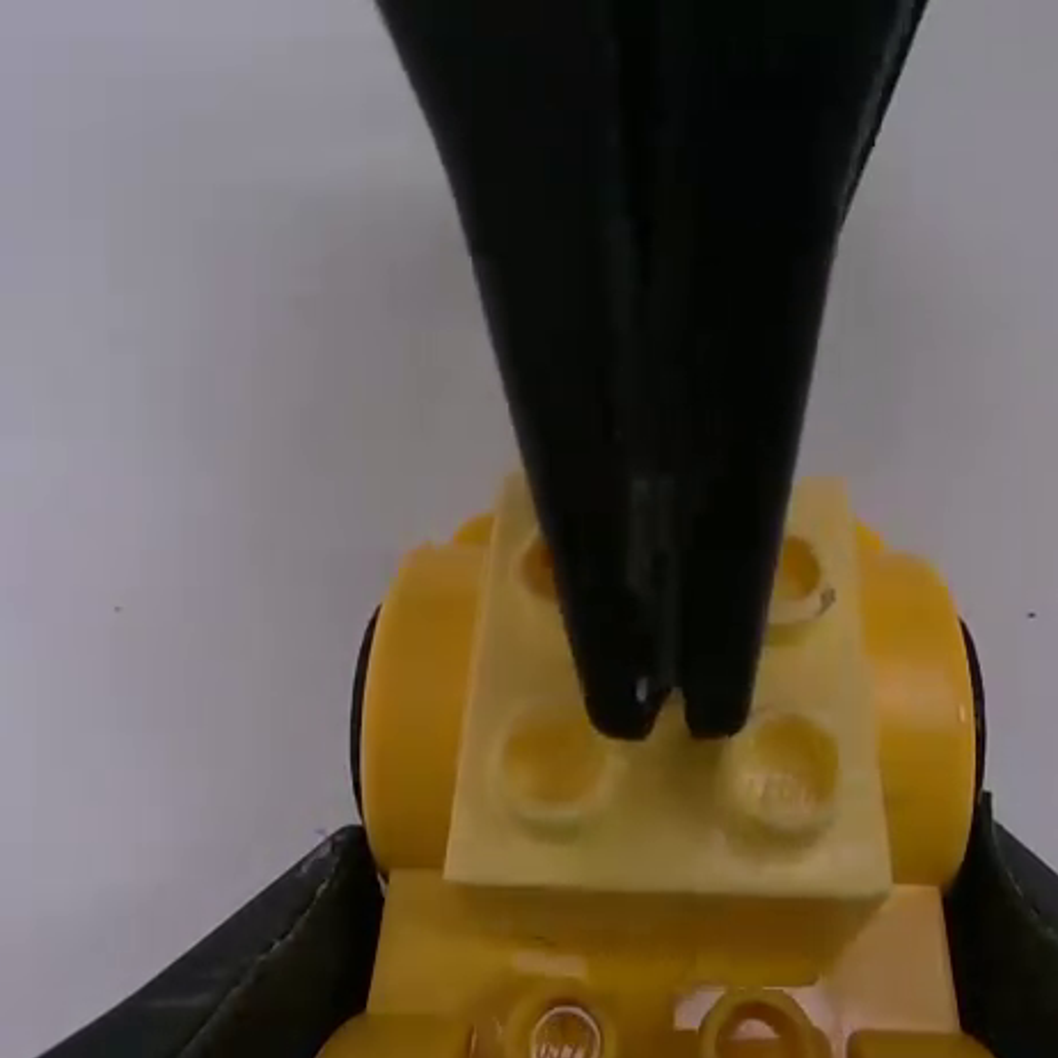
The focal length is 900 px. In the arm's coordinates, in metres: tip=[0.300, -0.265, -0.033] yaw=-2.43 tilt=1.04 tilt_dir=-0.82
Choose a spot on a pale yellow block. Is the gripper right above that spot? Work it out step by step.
Pale yellow block: at (665, 791)
Going straight down, the gripper lands at: (642, 882)
Gap right in the image ~ 0.004 m
Gap up in the image ~ 0.000 m
Image right, in the arm's axes = (cos(yaw), sin(yaw)) = (cos(-2.43), sin(-2.43)) = (-0.757, -0.653)
Image up, in the arm's axes = (-sin(yaw), cos(yaw)) = (0.653, -0.757)
Move = gap right * image right + gap up * image up = 0.004 * (-0.757, -0.653) + 0.000 * (0.653, -0.757) = (-0.003, -0.003) m
Goal = tip + move = (0.300, -0.265) + (-0.003, -0.003) = (0.297, -0.268) m
Distance to move = sqrt((-0.003)**2 + (-0.003)**2) = 0.004 m
Lined up (within 0.02 m)? 0.004 < 0.02, so yes
